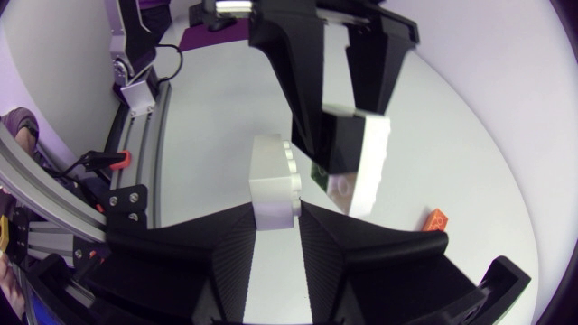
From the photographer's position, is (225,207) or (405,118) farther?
(405,118)

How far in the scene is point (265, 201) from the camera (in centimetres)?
10.5

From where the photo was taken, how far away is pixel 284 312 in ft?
0.624

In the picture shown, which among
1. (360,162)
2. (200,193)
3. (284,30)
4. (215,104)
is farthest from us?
(215,104)

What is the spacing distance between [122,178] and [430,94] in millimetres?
732

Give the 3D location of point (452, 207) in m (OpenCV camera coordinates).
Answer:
(0.310, 0.100, 0.268)

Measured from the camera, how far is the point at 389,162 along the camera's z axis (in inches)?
12.66

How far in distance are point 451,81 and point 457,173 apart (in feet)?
1.442

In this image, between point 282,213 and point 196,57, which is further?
point 196,57

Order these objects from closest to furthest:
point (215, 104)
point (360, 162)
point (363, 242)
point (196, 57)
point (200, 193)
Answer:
point (363, 242)
point (360, 162)
point (200, 193)
point (215, 104)
point (196, 57)

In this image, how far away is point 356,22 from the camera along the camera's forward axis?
0.361 ft

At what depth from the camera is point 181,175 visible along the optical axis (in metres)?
0.293

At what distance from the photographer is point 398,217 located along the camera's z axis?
0.264 meters

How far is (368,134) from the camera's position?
0.102 meters

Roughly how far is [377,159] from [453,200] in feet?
1.067

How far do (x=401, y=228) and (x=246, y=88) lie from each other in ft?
1.293

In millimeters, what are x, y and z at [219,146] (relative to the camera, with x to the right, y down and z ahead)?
(-103, -9, 328)

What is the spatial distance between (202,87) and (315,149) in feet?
1.294

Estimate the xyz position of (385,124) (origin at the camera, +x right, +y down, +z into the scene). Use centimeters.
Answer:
(5.8, -1.5, 10.3)

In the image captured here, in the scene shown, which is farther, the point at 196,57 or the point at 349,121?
the point at 196,57

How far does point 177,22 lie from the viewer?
752 mm

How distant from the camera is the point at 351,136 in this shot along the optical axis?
101 millimetres

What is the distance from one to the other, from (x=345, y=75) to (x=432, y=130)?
250 millimetres
